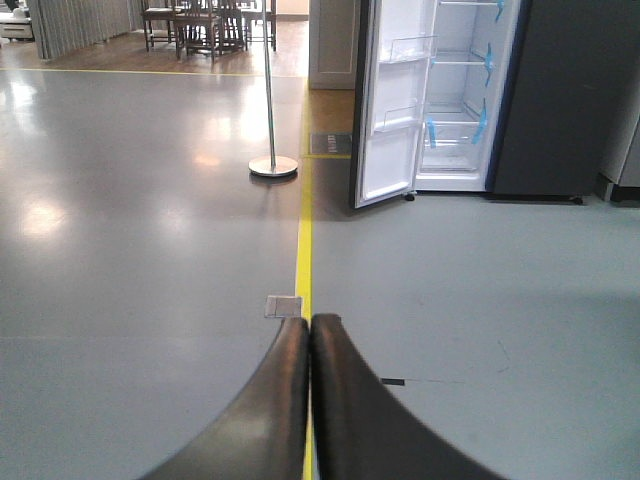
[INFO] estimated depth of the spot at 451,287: 173 cm
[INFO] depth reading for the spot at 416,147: 225 cm
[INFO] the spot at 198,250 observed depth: 195 cm
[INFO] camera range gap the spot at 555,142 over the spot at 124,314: 66 cm
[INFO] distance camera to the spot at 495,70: 225 cm
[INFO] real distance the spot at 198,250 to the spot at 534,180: 157 cm
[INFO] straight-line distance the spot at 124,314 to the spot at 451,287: 110 cm
